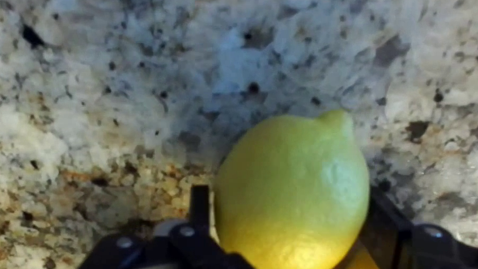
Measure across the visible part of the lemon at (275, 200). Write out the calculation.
Physical size ≈ 5.6 cm
Endpoints: (214, 207), (369, 191)
Size in pixels = √((369 − 214)² + (207 − 191)²) = 156 px
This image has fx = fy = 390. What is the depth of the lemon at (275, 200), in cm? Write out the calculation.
Depth = focal length × physical size / size in pixels = 390 × 5.6 / 156 = 14.0 cm
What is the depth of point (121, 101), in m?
0.17
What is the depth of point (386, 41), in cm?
15.4
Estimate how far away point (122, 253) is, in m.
0.11
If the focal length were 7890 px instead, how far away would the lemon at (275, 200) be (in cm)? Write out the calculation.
Depth = focal length × physical size / size in pixels = 7890 × 5.6 / 156 = 283.2 cm
